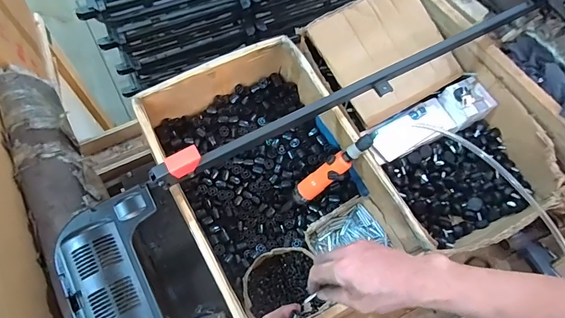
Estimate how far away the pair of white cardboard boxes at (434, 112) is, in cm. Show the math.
Edge pixels: (373, 153), (486, 90)
Real size ≈ 28.1 cm
Size in pixels = √((486 - 373)² + (153 - 90)²) = 129 px
Focal length ≈ 380 px
Distance = focal length × real size / size in pixels = 380 × 28.1 / 129 = 82.8 cm
